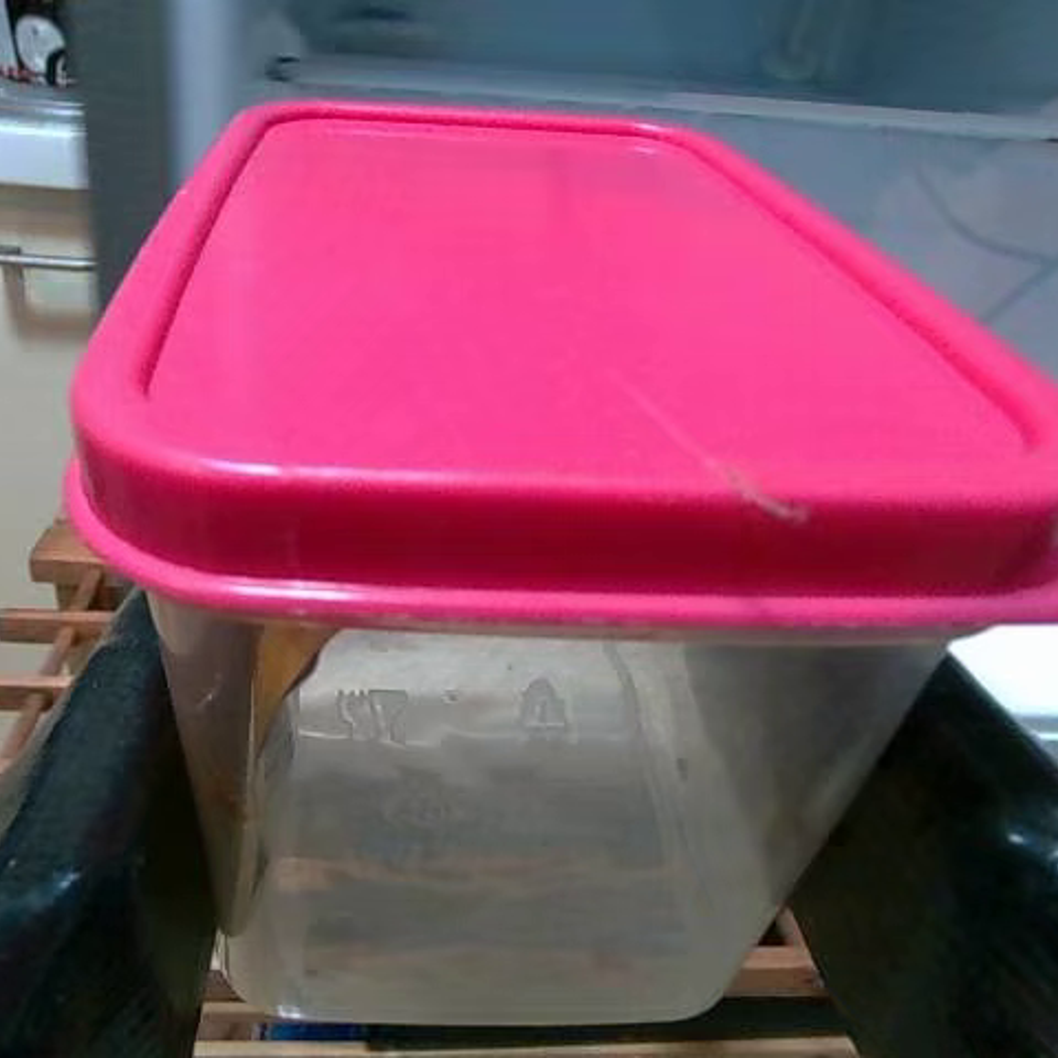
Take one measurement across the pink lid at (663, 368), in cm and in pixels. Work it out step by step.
True size ≈ 6.6 cm
Endpoints: (87, 357), (1041, 376)
Apparent size = sqrt((1041 - 87)^2 + (376 - 357)^2) = 954 px
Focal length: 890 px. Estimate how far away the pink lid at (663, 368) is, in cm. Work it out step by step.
Depth = focal length * true size / apparent size = 890 * 6.6 / 954 = 6.2 cm
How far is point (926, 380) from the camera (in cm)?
6.2
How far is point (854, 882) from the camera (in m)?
0.070
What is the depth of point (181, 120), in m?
0.205
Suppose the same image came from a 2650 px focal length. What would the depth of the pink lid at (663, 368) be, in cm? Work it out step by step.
Depth = focal length * true size / apparent size = 2650 * 6.6 / 954 = 18.3 cm
